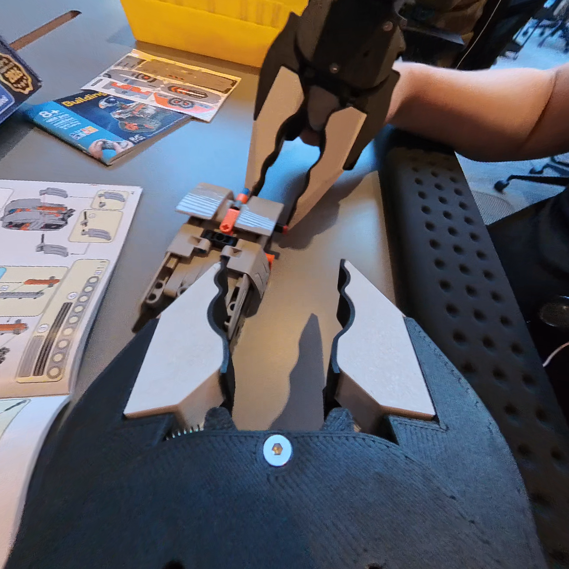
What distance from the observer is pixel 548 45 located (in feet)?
10.408

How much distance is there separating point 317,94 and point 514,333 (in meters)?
0.243

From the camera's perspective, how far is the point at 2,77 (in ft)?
0.729

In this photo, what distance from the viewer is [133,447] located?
5.4cm

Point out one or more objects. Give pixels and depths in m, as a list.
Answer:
- yellow plastic bin [209,28]: 0.352 m
- closed blue booklet [108,123]: 0.268 m
- sticker sheet [166,83]: 0.326 m
- dark grey tabletop [191,154]: 0.266 m

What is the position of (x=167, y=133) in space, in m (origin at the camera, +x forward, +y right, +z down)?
(0.278, -0.136, -0.176)

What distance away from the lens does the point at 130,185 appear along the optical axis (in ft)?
0.763

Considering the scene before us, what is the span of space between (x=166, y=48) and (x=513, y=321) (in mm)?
580

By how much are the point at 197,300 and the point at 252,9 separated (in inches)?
17.59

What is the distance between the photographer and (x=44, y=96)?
0.283 m

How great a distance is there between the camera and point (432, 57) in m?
0.767

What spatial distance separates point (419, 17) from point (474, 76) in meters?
0.761

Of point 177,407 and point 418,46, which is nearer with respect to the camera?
point 177,407

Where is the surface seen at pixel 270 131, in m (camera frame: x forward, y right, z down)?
(0.181, -0.011, -0.116)

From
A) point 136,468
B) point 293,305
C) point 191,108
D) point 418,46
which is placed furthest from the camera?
point 418,46

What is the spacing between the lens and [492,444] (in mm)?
54

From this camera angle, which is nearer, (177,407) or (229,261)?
(177,407)

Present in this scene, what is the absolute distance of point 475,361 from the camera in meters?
0.165
